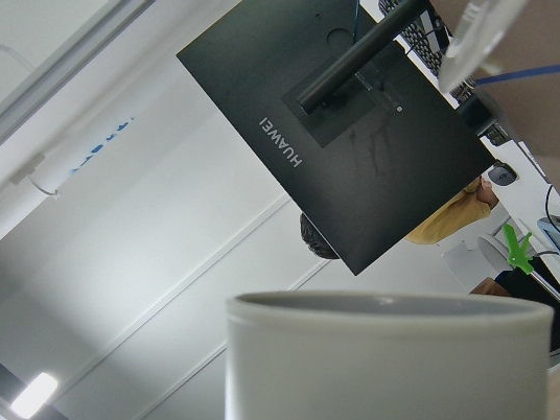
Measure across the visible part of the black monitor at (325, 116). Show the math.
Real size ~ 31.4 cm
Edges: (265, 166), (403, 52)
Size in the image = sqrt((403 - 265)**2 + (166 - 52)**2) = 179 px
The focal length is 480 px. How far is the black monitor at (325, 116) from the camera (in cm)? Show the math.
Depth = focal length * real size / size in the image = 480 * 31.4 / 179 = 84.2 cm
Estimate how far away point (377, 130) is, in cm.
84.4
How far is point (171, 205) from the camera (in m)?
2.646
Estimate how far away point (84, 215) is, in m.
2.612
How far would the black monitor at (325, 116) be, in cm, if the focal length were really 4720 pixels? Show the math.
Depth = focal length * real size / size in the image = 4720 * 31.4 / 179 = 828.0 cm
